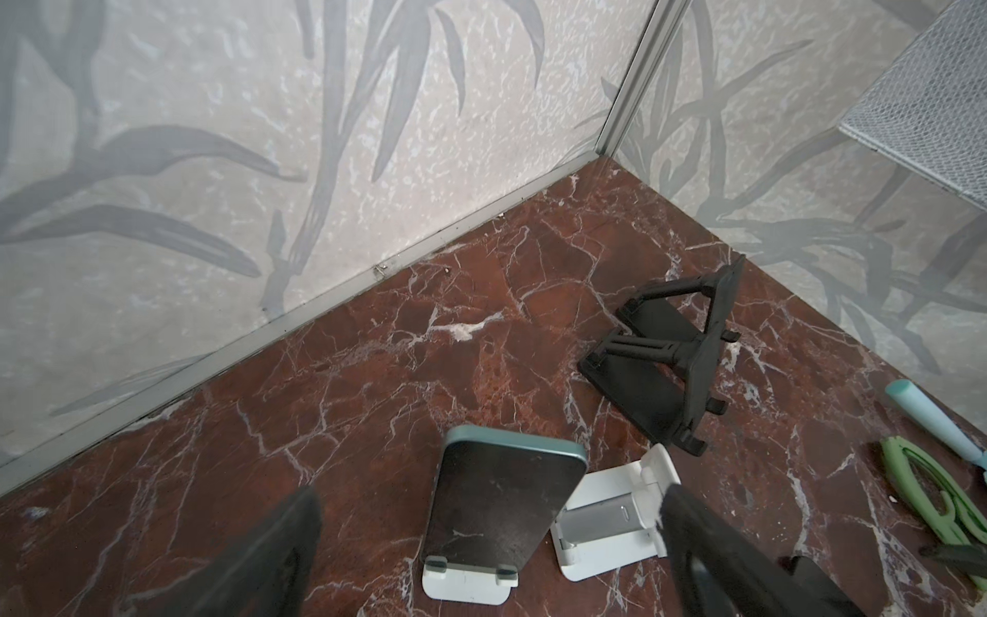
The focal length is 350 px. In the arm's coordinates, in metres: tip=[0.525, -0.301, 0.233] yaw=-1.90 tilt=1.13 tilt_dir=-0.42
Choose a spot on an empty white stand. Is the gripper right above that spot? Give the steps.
Empty white stand: at (602, 528)
Going straight down, the gripper lands at: (450, 550)
Offset right in the picture ~ 0.110 m
Offset up in the picture ~ 0.013 m
Picture right, in the arm's axes = (cos(yaw), sin(yaw)) = (cos(-1.90), sin(-1.90)) = (-0.323, -0.946)
Picture up, in the arm's axes = (-sin(yaw), cos(yaw)) = (0.946, -0.323)
Move = offset right * picture right + offset up * picture up = 0.110 * (-0.323, -0.946) + 0.013 * (0.946, -0.323) = (-0.023, -0.108) m
New position = tip + move = (0.525, -0.301) + (-0.023, -0.108) = (0.502, -0.409) m
Distance to move = sqrt((-0.023)**2 + (-0.108)**2) = 0.110 m
Lined up (within 0.02 m)? 0.110 >= 0.02, so no
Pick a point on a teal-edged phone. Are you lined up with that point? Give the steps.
Teal-edged phone: at (497, 528)
Going straight down, the gripper lands at: (450, 550)
Offset right in the picture ~ 0.025 m
Offset up in the picture ~ 0.007 m
Picture right, in the arm's axes = (cos(yaw), sin(yaw)) = (cos(-1.90), sin(-1.90)) = (-0.323, -0.946)
Picture up, in the arm's axes = (-sin(yaw), cos(yaw)) = (0.946, -0.323)
Move = offset right * picture right + offset up * picture up = 0.025 * (-0.323, -0.946) + 0.007 * (0.946, -0.323) = (-0.001, -0.026) m
New position = tip + move = (0.525, -0.301) + (-0.001, -0.026) = (0.524, -0.327) m
Distance to move = sqrt((-0.001)**2 + (-0.026)**2) = 0.026 m
Lined up (within 0.02 m)? 0.026 >= 0.02, so no
